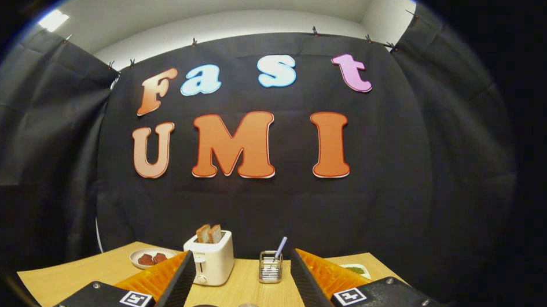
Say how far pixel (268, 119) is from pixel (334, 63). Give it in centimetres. 49.3 cm.
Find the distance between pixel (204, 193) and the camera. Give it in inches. 27.0 in.
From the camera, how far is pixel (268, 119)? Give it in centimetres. 72.0 cm.
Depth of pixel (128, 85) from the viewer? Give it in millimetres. 929 mm.
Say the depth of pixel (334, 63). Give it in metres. 0.797 m.
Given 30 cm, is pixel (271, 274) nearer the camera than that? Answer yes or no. No.
